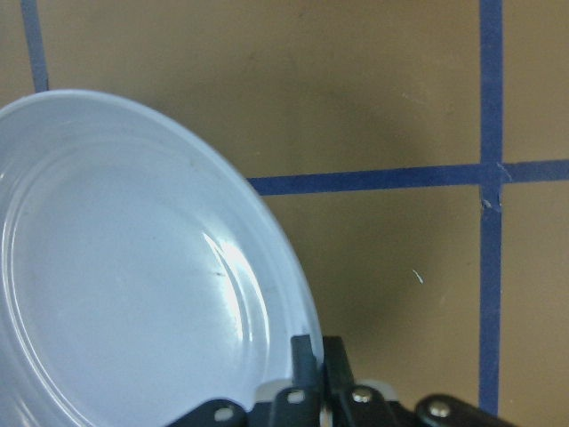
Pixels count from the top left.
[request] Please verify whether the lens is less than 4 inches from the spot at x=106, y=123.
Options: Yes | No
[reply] No
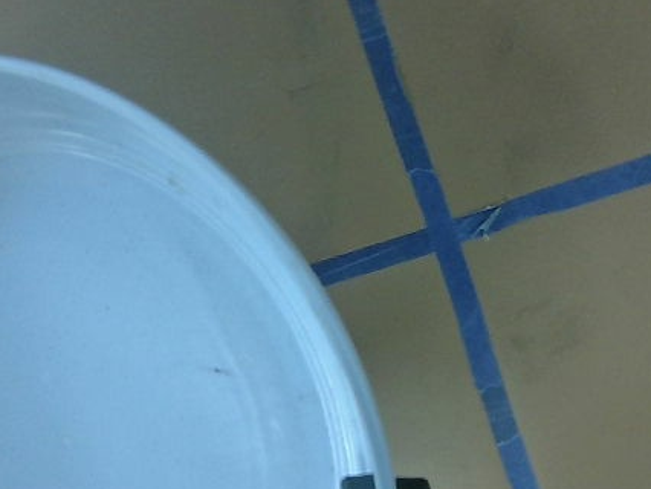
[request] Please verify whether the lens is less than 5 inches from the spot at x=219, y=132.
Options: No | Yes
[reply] No
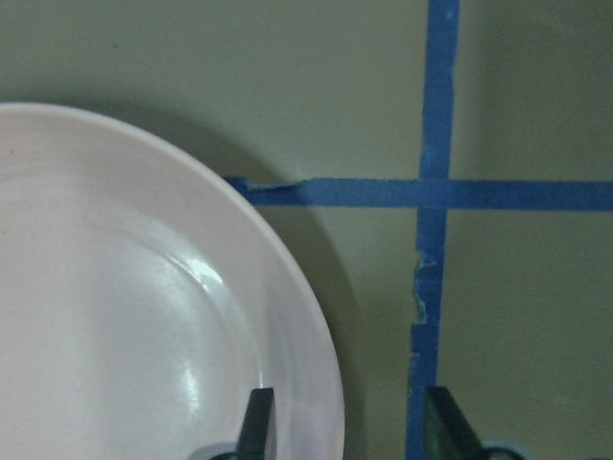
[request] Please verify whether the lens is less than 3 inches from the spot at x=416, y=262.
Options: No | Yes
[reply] No
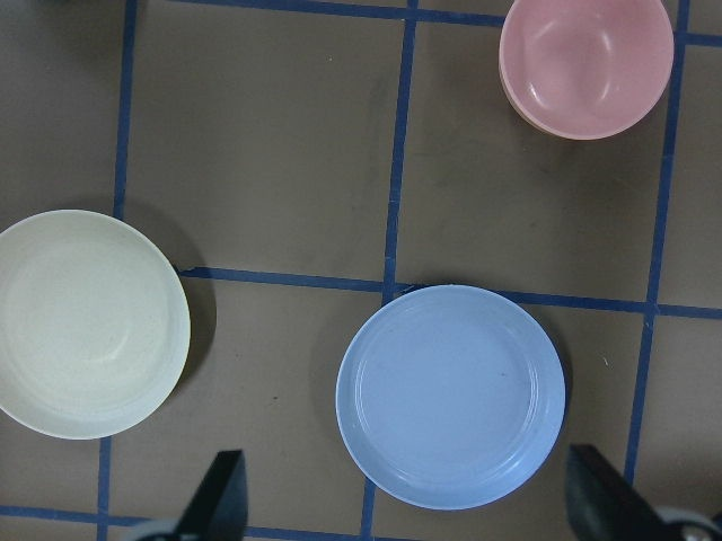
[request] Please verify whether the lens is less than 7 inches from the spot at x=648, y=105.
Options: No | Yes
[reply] No
